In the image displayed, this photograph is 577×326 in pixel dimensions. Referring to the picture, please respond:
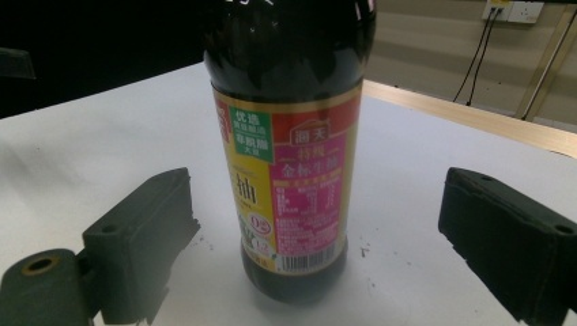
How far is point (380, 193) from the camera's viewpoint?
0.255 metres

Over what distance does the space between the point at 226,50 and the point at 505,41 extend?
141.2cm

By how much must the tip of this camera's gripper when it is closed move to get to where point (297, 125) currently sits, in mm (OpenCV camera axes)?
(-5, -20, -7)

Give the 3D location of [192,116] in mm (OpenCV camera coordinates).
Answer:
(-127, -62, 395)

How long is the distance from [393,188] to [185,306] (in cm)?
18.7

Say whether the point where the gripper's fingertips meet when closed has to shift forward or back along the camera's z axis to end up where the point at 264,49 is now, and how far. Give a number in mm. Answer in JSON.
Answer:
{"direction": "back", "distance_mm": 22}

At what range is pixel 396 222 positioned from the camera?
22.8 centimetres

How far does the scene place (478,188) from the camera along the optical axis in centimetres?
8.0

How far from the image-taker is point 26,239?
8.93 inches

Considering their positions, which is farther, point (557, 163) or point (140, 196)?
point (557, 163)

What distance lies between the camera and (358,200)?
0.817 feet

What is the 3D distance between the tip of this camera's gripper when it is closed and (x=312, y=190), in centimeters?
1.2

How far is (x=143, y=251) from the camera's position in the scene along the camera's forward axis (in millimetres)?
65

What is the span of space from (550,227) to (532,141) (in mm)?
367

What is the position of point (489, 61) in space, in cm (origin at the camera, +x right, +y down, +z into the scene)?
(81.8, -41.1, 119.3)

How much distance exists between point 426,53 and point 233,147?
56.68 inches

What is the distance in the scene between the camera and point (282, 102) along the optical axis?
0.328ft

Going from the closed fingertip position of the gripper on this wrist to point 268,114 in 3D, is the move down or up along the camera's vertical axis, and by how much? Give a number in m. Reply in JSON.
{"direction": "up", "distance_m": 0.023}

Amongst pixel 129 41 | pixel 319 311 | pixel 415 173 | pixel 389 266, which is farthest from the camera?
pixel 129 41

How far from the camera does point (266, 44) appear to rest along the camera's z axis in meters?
0.090

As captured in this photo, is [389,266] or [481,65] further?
[481,65]

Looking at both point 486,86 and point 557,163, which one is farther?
point 486,86

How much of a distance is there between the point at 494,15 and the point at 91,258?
143.9 centimetres

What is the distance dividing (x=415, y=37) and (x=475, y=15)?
23.5 cm

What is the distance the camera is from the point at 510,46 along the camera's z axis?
112.8 centimetres

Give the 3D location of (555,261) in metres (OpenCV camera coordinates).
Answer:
(0.055, 0.020, 0.061)

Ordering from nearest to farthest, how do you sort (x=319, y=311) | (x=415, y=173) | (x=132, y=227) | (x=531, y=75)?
(x=132, y=227), (x=319, y=311), (x=415, y=173), (x=531, y=75)
